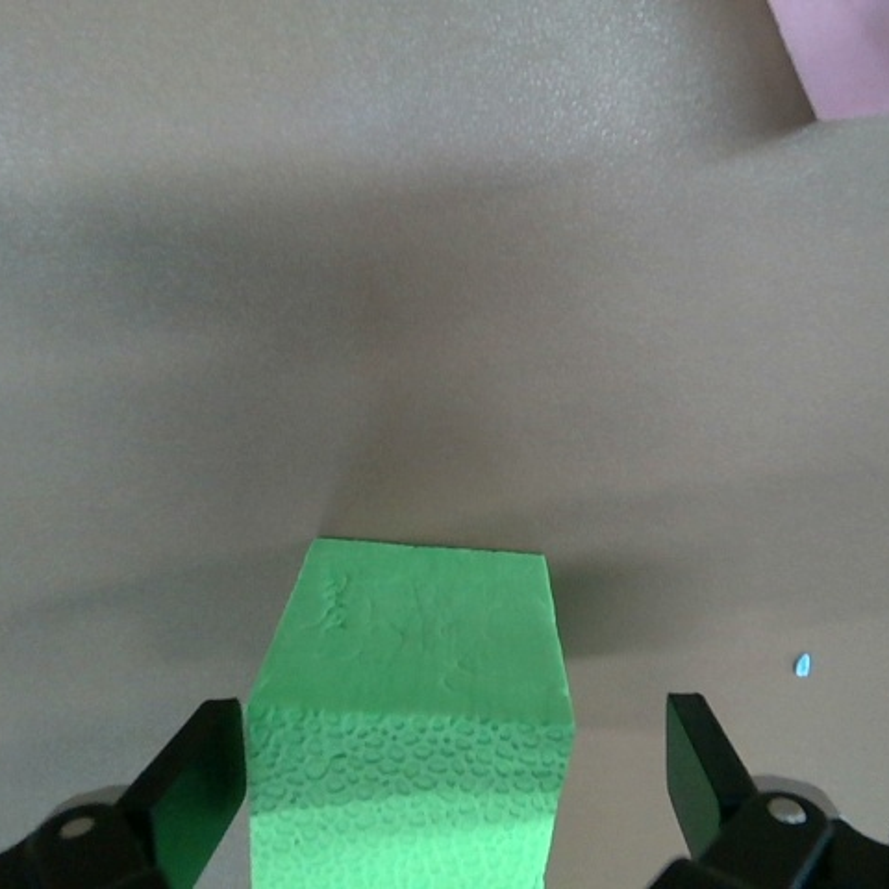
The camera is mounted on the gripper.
Operator: If the gripper pulled the pink cube at pixel (871,56) sideways toward itself, which way would the pink cube at pixel (871,56) slide, right or left, from the camera's view?
Robot: left
Operator: In this photo, which edge of the pink cube at pixel (871,56) faces toward the green block at pixel (410,712): right or left?
Robot: left
